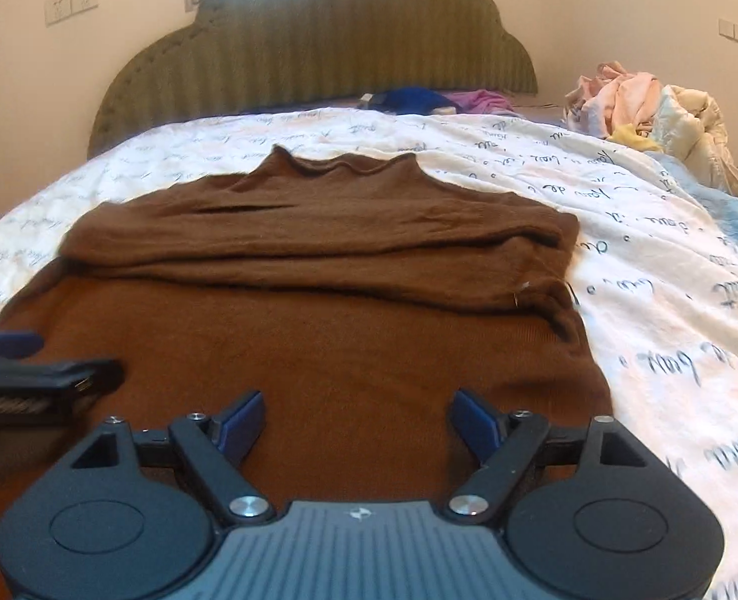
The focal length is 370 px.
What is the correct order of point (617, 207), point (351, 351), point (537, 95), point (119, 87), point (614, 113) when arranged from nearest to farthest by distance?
point (351, 351), point (617, 207), point (614, 113), point (119, 87), point (537, 95)

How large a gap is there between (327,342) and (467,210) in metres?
0.174

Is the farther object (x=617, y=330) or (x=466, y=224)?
(x=466, y=224)

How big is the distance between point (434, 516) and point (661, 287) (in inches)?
9.69

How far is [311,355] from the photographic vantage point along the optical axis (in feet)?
0.566

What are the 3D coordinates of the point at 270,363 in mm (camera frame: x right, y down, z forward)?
(-46, 30, 169)

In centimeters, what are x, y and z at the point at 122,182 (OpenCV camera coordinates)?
(-33.2, -16.2, 40.7)

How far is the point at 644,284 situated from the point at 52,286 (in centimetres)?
45.5

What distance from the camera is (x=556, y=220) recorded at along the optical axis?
0.262m

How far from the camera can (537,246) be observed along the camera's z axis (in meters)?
0.241

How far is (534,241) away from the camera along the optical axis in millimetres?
246

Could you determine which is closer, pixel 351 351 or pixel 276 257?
pixel 351 351

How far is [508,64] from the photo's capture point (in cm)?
153.6

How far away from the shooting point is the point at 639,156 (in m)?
0.394

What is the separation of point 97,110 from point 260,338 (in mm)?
1095

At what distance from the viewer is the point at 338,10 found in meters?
0.995

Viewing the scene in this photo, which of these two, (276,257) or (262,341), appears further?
(276,257)

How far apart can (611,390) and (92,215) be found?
41.2 centimetres

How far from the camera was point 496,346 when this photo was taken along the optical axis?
6.91 inches

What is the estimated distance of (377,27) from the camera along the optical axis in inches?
43.49

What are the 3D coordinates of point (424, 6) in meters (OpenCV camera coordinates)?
(0.231, -1.183, 1.141)

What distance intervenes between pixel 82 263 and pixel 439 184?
334 millimetres

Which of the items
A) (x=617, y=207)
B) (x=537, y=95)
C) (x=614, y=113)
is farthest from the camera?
(x=537, y=95)
